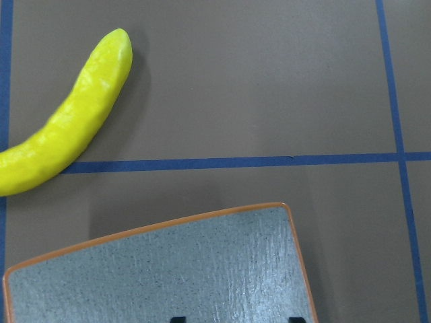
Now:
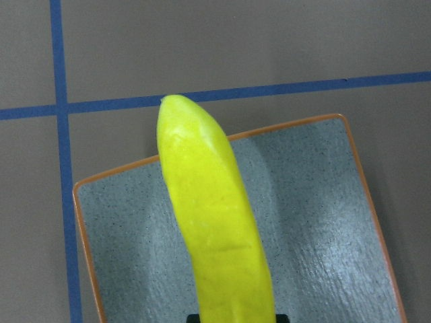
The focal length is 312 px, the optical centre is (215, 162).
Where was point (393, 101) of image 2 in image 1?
[333, 181]
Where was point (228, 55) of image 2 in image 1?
[184, 127]
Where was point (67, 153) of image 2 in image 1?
[3, 219]
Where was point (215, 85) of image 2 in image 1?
[169, 156]
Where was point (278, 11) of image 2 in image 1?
[234, 89]
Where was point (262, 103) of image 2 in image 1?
[214, 177]
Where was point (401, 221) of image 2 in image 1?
[336, 296]
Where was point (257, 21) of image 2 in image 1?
[214, 97]
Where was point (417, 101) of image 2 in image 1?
[354, 182]
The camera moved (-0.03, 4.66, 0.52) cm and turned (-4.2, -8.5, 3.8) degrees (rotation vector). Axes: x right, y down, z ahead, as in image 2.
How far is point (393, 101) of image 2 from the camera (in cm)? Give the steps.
In image 1: (333, 181)
Lens distortion: small
With the camera's turn undone = (333, 181) rotated by (4.2, 8.5, -3.8) degrees = (390, 149)
Disparity in y = 149 - 101 = 48 px
Pixels from centre = 149 - 162 = -13 px
Depth = (focal length * move down - pixels from centre * move ahead) / disparity = (312 * 4.66 - (-13) * 0.52) / 48 = (1453.92 - (-6.76)) / 48 = 1460.68 / 48 = 30.4 cm
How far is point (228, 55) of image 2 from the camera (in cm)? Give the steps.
In image 1: (184, 127)
Lens distortion: small
With the camera's turn undone = (184, 127) rotated by (4.2, 8.5, -3.8) degrees = (227, 104)
Disparity in y = 104 - 55 = 49 px
Pixels from centre = 104 - 162 = -58 px
Depth = (focal length * move down - pixels from centre * move ahead) / disparity = (312 * 4.66 - (-58) * 0.52) / 49 = (1453.92 - (-30.16)) / 49 = 1484.08 / 49 = 30.3 cm
